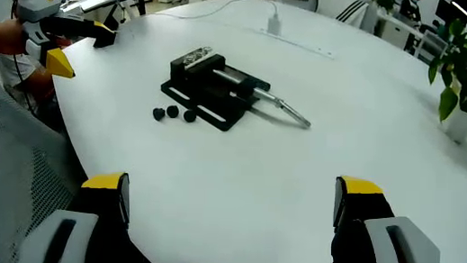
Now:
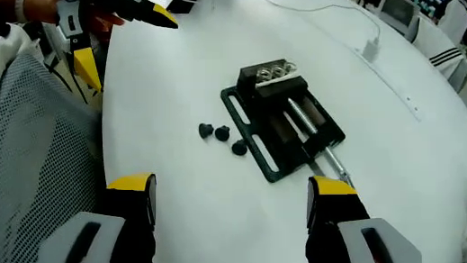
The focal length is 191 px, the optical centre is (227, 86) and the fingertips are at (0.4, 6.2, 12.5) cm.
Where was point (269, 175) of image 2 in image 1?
[220, 125]
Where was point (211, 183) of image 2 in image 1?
[178, 147]
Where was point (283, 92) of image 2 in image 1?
[207, 65]
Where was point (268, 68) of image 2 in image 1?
[191, 55]
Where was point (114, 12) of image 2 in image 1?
[63, 34]
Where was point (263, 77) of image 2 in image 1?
[188, 61]
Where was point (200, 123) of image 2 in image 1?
[153, 110]
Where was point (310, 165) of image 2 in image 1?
[250, 110]
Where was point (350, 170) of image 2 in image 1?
[282, 97]
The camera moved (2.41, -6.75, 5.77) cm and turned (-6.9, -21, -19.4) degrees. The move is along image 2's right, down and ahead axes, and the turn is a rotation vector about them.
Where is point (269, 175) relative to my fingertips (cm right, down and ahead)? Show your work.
Match in image 1: (220, 125)
Lens distortion: too large to triangulate
Depth by eye ≈ 19.6 cm
Right of the camera ≈ 4.7 cm
Down from the camera ≈ 10.0 cm
Offset = (right, down, depth) - fingertips = (4.7, 10.0, 19.6) - (0.4, 6.2, 12.5) = (4.3, 3.8, 7.1) cm
Between the fingers? no
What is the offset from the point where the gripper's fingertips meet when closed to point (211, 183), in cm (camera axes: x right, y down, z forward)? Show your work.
Match in image 1: (178, 147)
Lens distortion: too large to triangulate
Depth by eye ≈ 19.1 cm
Right of the camera ≈ -1.8 cm
Down from the camera ≈ 10.7 cm
Offset = (right, down, depth) - fingertips = (-1.8, 10.7, 19.1) - (0.4, 6.2, 12.5) = (-2.2, 4.5, 6.6) cm
Between the fingers? no
